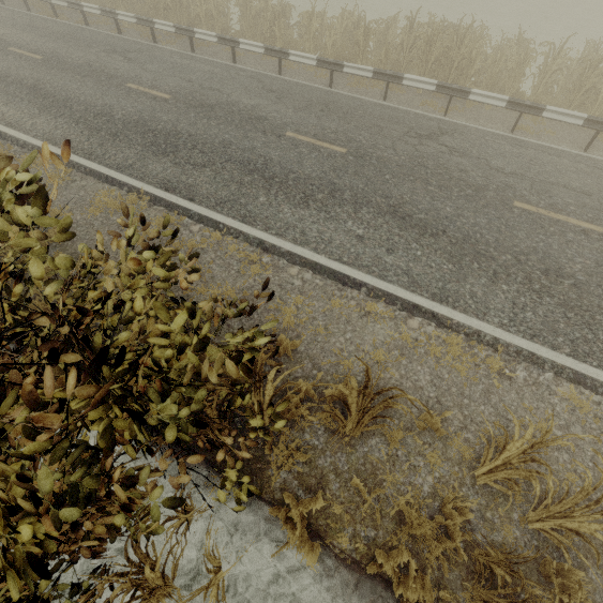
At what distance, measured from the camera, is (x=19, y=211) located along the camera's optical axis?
2.13 m

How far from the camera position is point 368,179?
310 inches

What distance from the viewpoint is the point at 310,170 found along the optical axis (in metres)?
8.03

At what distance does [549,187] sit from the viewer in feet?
25.9

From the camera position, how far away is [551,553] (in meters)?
3.98

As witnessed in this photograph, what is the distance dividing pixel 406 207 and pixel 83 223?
268 inches

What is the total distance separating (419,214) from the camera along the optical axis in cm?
717

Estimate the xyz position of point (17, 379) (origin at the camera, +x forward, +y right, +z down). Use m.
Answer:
(2.22, -1.81, 0.49)

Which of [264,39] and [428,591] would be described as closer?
[428,591]

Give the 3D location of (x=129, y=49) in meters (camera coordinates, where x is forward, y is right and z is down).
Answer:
(12.73, -6.54, -9.58)

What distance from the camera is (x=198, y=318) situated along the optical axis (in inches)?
102

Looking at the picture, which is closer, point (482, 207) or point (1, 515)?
point (1, 515)

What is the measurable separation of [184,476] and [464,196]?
7.53 m

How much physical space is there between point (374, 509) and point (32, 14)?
23215 millimetres

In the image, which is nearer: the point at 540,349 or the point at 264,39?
the point at 540,349

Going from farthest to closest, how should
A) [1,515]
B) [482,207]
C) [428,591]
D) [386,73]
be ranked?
1. [386,73]
2. [482,207]
3. [428,591]
4. [1,515]

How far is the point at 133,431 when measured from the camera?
88.2 inches

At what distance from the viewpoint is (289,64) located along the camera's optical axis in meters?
12.7

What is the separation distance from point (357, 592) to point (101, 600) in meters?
2.86

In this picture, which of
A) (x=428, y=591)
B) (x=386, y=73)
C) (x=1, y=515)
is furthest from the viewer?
(x=386, y=73)

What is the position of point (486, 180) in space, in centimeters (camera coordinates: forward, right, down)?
(800, 441, -289)

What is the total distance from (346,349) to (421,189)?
4.50 m

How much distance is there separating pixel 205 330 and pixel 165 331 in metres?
0.31
